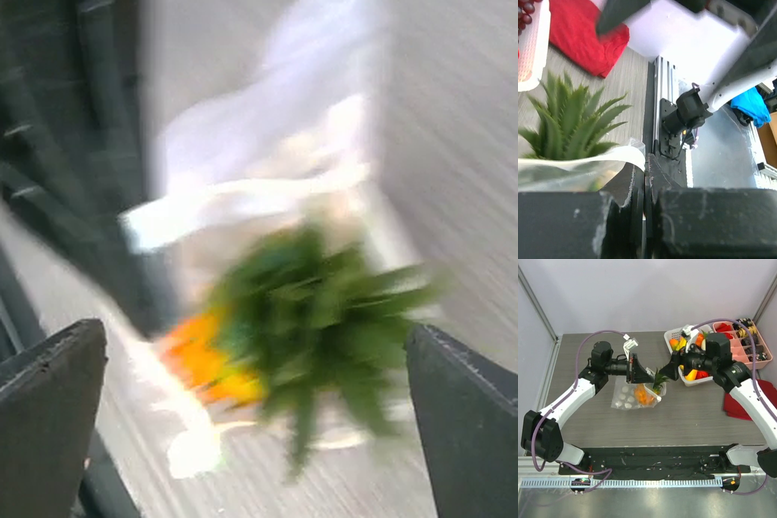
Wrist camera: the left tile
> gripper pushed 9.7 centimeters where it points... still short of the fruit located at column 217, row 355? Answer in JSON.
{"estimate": false}
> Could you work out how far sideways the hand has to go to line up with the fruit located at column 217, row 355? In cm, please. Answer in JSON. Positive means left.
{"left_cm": 1.7}
